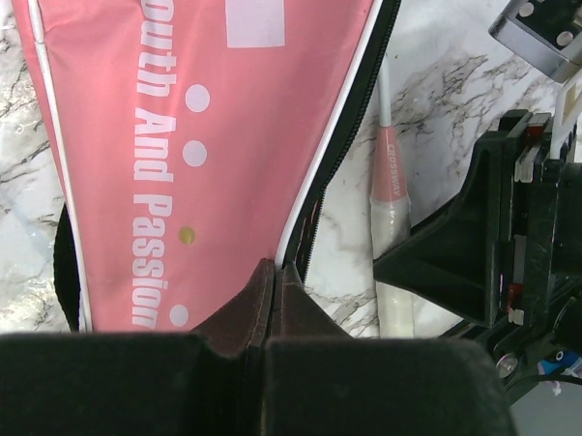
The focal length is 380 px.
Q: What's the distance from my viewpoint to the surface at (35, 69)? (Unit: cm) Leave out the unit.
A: 15.5
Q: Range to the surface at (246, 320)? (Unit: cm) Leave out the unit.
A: 8.7
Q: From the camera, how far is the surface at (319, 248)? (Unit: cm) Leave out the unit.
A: 25.4
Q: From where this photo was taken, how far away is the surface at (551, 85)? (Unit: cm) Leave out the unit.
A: 28.7
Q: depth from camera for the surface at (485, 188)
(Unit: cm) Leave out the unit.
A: 17.6
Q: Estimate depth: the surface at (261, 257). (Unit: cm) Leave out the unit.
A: 15.9
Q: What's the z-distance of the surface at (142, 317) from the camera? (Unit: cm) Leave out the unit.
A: 18.8
